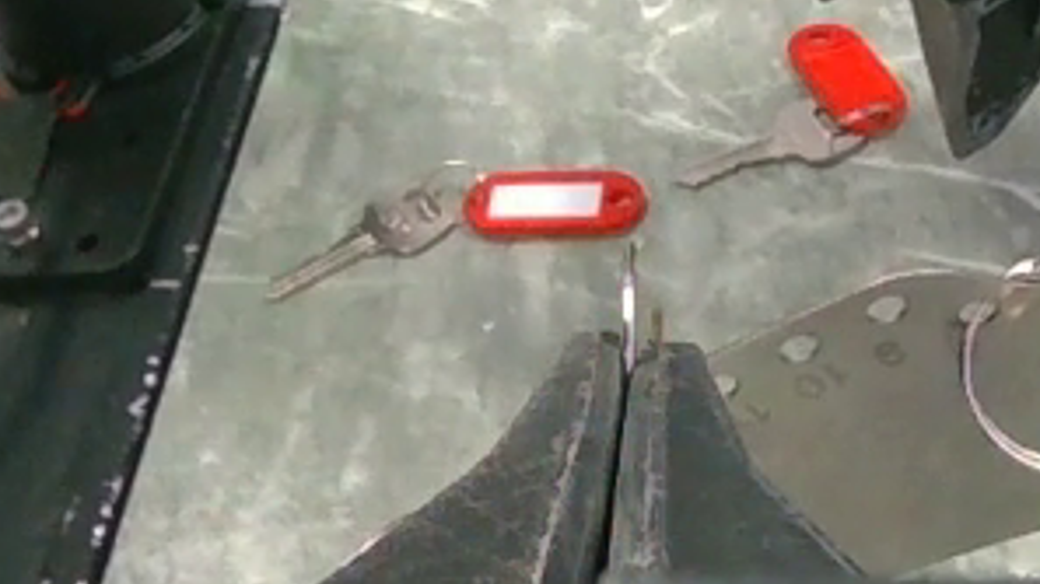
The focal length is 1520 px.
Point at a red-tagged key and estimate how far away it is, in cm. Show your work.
Pixel: (523, 201)
Opposite edges: (467, 206), (645, 200)
Apparent span = √((645 − 467)² + (206 − 200)²) = 178 px
Real span ≈ 4.8 cm
Distance from the camera = focal length × real span / apparent span = 1520 × 4.8 / 178 = 41.0 cm
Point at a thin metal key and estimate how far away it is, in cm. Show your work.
Pixel: (407, 218)
Opposite edges: (270, 283), (459, 199)
Apparent span = √((459 − 270)² + (283 − 199)²) = 207 px
Real span ≈ 5.4 cm
Distance from the camera = focal length × real span / apparent span = 1520 × 5.4 / 207 = 39.7 cm
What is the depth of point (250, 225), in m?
0.417
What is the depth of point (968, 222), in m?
0.393
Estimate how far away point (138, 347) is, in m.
0.389
